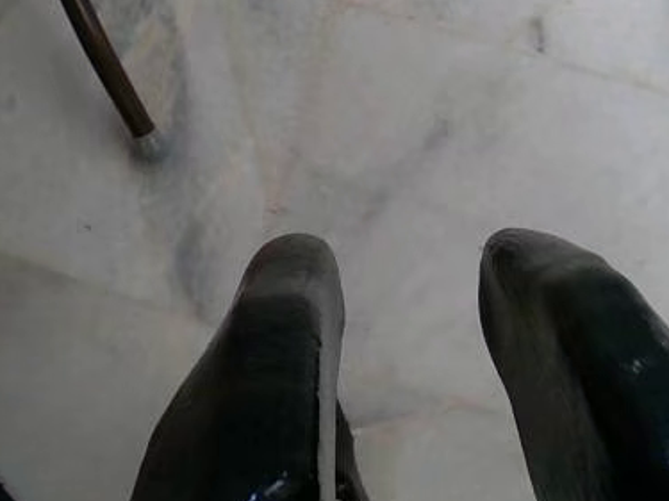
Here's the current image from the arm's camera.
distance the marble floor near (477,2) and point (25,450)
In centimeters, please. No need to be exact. 59 centimeters
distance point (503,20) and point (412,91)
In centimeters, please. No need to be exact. 11 centimeters
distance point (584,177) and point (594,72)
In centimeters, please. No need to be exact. 10 centimeters
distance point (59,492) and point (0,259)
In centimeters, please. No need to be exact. 22 centimeters
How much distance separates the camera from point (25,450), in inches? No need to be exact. 26 inches
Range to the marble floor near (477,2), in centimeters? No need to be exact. 66 centimeters
